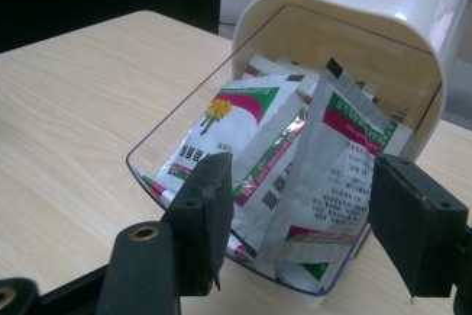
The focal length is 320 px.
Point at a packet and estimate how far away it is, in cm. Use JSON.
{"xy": [317, 225], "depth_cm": 13.4}
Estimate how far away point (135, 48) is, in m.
0.527
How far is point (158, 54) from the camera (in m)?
0.521
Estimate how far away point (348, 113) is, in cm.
13.9
